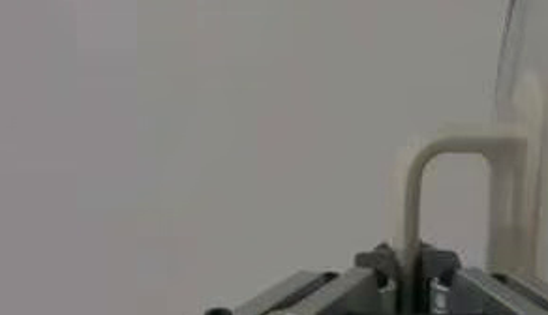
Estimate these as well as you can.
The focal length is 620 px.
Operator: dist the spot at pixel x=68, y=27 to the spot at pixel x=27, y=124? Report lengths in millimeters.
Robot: approximately 115 millimeters
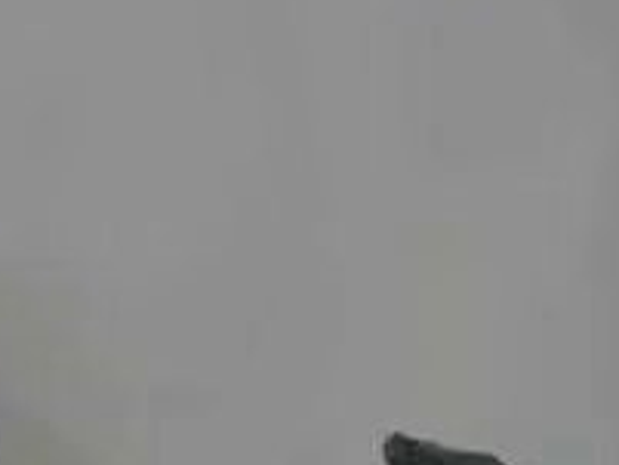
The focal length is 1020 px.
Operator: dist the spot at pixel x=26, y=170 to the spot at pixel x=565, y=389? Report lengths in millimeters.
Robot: approximately 392 millimeters
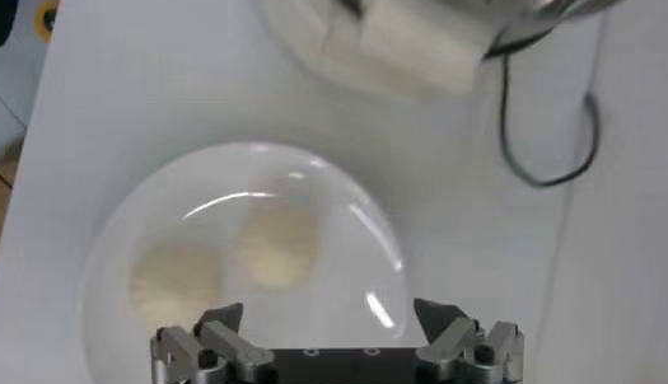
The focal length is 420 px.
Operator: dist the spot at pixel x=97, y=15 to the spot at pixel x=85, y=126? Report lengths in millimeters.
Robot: approximately 101 millimeters
